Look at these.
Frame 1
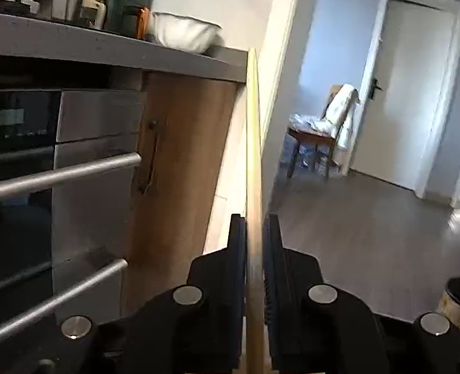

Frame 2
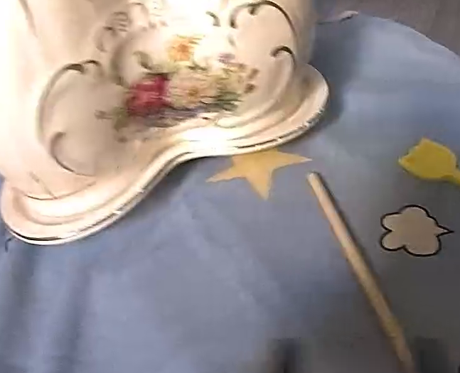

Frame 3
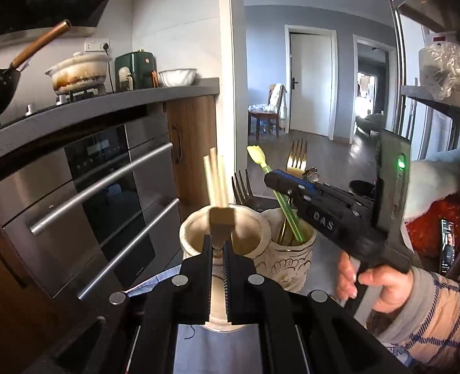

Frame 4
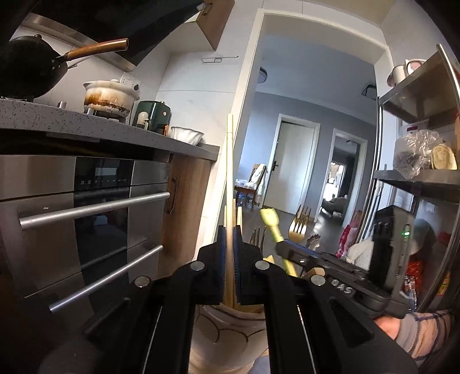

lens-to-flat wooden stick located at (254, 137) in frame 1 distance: 16 centimeters.
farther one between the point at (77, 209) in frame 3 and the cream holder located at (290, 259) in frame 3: The point at (77, 209) in frame 3.
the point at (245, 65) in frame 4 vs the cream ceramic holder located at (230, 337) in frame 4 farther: The point at (245, 65) in frame 4.
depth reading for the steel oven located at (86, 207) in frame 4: 28 centimeters.
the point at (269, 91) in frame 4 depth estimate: 353 centimeters.
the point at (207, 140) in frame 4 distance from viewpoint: 107 centimeters.
